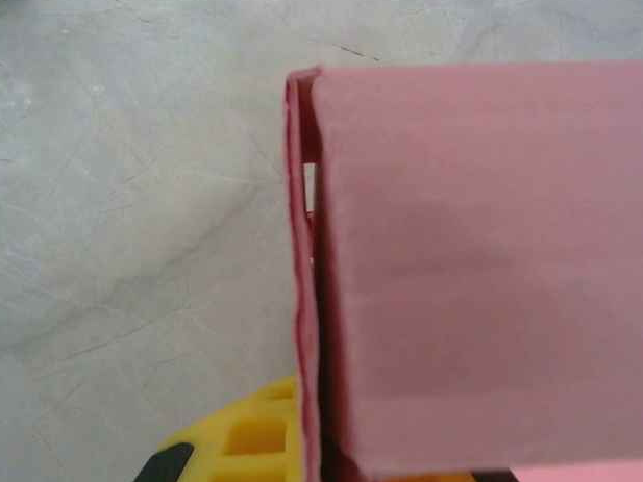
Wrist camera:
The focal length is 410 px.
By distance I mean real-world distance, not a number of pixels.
Prompt: how far the spot at 262,225 from the spot at 16,125
A rough figure will do.
Response: That's roughly 107 mm.

Prompt: I need the depth offset of the spot at 132,157 relative to the spot at 81,428, please. A rough figure will do.
Response: The spot at 132,157 sits 29 mm further back.

Prompt: Please verify whether the lens is less than 60 mm from the spot at 200,333. (yes/no)
Response: No

Prompt: What's the depth of the spot at 16,125 in this frame? A rough figure will do.
Response: Close to 160 mm.

Prompt: what depth is the spot at 39,420 at
A rough figure will do.
Response: Roughly 129 mm from the viewpoint.

Prompt: Give me the depth of the spot at 231,236. A rough figure will do.
Response: 150 mm, roughly.

Prompt: What is the distance between the spot at 81,428 and the spot at 39,420, measured point to point? A rough figure will do.
Response: That's roughly 14 mm.

